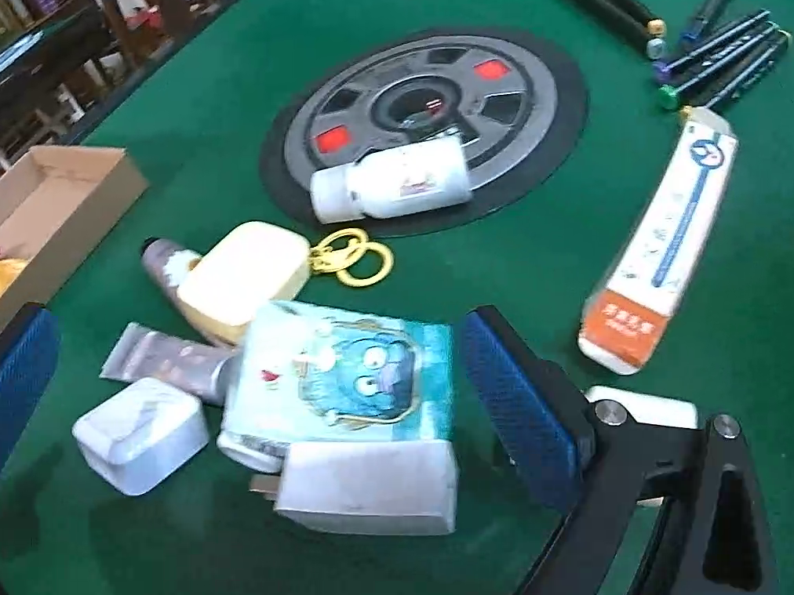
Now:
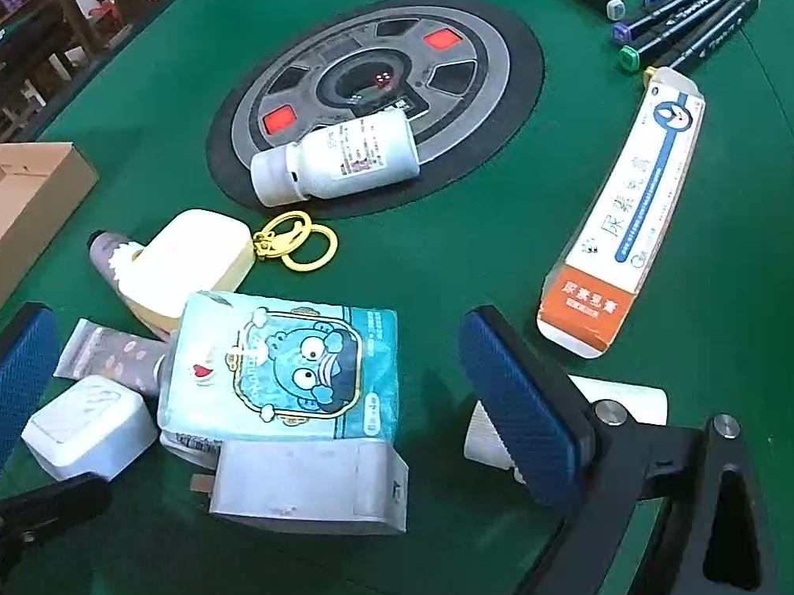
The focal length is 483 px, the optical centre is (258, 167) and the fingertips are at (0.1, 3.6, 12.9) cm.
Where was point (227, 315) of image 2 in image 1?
[295, 324]
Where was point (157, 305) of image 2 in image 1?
[215, 312]
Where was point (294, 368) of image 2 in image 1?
[357, 375]
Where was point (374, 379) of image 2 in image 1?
[431, 388]
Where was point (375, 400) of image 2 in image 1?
[431, 408]
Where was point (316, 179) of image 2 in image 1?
[374, 200]
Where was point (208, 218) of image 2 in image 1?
[269, 231]
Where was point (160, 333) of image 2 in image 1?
[216, 340]
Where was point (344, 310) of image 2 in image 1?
[404, 323]
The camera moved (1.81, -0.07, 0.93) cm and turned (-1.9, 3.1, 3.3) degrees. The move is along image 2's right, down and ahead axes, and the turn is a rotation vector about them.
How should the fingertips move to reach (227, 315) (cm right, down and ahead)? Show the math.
Match in image 1: (295, 324)
Lens distortion: small
Without the rotation = (295, 324) rotated by (1.9, -3.1, -3.3) degrees = (277, 304)
Disparity in x = 277 - 227 = 50 px
Pixels from centre = 277 - 258 = 19 px
Depth = (focal length * move right - pixels from centre * move ahead) / disparity = (483 * 1.81 - 19 * 0.93) / 50 = (874.23 - 17.67) / 50 = 856.56 / 50 = 17.1 cm
Right of the camera ~ -1.1 cm
Down from the camera ~ 5.4 cm
Offset = (right, down, depth) - fingertips = (-1.1, 5.4, 17.1) - (0.1, 3.6, 12.9) = (-1.2, 1.8, 4.2) cm
Would closing now pinch that exact spot? no
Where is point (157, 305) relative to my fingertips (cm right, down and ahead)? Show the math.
Match in image 1: (215, 312)
Lens distortion: too large to triangulate
Estimated depth ~ 20.4 cm
Right of the camera ~ -4.5 cm
Down from the camera ~ 6.1 cm
Offset = (right, down, depth) - fingertips = (-4.5, 6.1, 20.4) - (0.1, 3.6, 12.9) = (-4.6, 2.5, 7.5) cm
Would closing now pinch that exact spot? no
